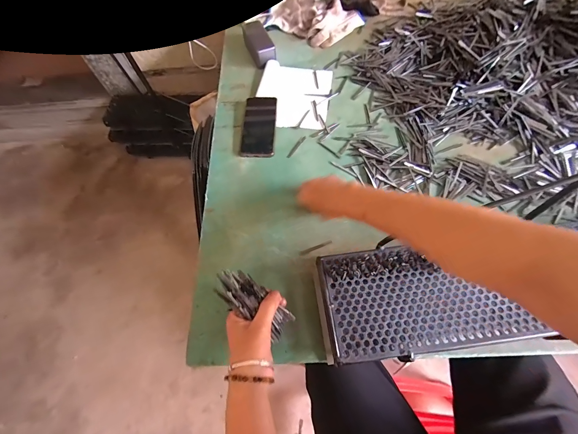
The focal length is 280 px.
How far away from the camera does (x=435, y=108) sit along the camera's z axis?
0.603m

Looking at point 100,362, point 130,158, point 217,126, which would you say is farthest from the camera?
point 130,158

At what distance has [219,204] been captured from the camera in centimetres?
54.0

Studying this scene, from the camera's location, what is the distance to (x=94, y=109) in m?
1.402

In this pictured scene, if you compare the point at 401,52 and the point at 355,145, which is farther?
the point at 401,52

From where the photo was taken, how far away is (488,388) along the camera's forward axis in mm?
426

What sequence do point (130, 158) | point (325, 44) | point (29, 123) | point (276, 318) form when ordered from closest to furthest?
point (276, 318)
point (325, 44)
point (130, 158)
point (29, 123)

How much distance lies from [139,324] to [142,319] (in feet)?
0.064

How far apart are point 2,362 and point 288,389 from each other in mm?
1098

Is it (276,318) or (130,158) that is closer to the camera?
(276,318)

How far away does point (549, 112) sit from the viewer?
0.565 metres

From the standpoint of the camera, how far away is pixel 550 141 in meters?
0.561

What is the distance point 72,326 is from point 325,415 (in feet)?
3.446

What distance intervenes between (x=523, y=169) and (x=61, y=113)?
2189 millimetres

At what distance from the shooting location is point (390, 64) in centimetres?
68.5

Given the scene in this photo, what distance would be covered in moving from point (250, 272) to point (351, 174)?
27.6cm

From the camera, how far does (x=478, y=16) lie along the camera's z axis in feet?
2.101

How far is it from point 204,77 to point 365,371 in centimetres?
126.4

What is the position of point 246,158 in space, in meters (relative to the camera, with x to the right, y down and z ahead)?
(-0.092, -0.126, 0.594)

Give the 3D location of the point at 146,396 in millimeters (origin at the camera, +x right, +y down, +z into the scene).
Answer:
(-490, 618, 948)

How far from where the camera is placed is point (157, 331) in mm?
1037

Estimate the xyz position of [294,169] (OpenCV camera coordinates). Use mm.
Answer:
(12, -100, 572)

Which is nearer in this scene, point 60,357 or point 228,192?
point 228,192
